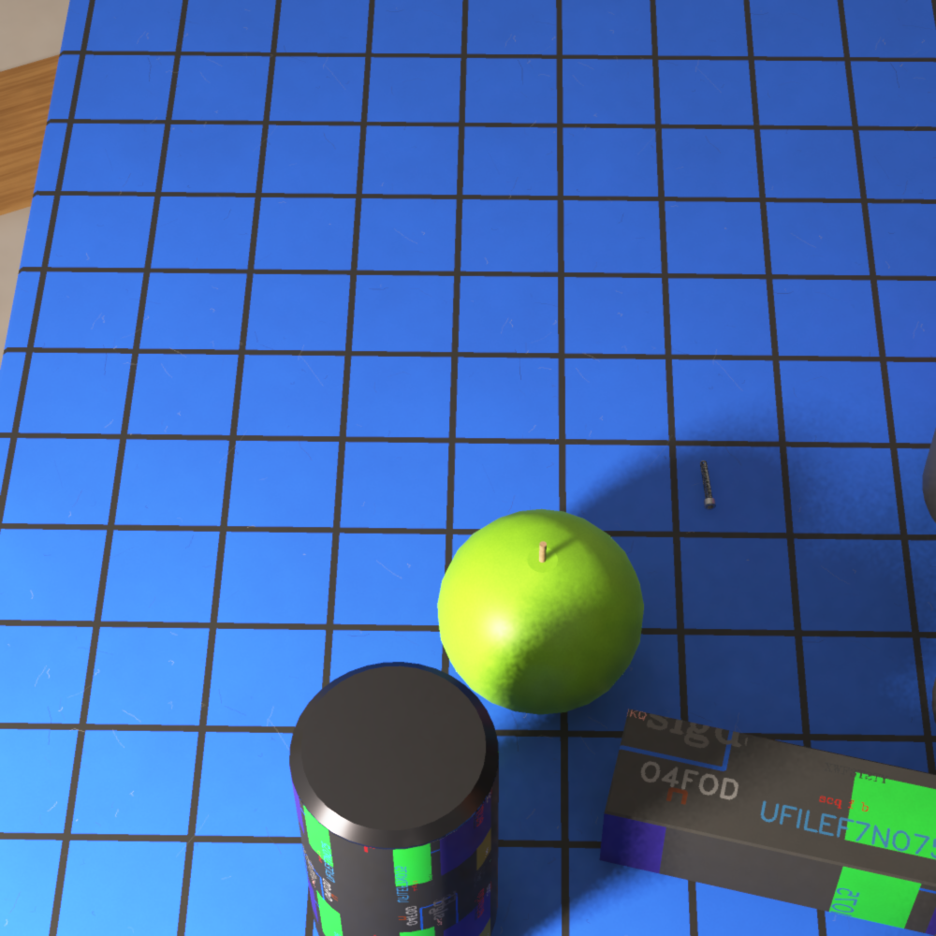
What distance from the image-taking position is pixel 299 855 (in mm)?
780

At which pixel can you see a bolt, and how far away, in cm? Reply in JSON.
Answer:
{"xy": [707, 487], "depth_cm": 87.0}

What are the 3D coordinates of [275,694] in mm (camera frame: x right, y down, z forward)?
(-74, 87, 819)

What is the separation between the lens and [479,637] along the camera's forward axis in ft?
2.522

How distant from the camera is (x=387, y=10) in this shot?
3.418 feet

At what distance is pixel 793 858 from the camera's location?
73.9 centimetres

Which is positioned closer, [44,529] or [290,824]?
[290,824]

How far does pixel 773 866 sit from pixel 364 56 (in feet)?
1.518

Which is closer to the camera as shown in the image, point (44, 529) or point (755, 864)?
point (755, 864)

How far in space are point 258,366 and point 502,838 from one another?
0.800 feet

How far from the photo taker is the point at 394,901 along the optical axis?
68.4 centimetres

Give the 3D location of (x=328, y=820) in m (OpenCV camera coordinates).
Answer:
(-0.043, 0.108, 0.656)

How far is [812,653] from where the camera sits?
828 millimetres

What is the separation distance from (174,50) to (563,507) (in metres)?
0.323

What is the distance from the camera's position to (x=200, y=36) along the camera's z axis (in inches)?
40.63

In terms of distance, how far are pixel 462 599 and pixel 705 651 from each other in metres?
0.111

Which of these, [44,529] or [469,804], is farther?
[44,529]

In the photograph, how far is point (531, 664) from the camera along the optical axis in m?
0.764
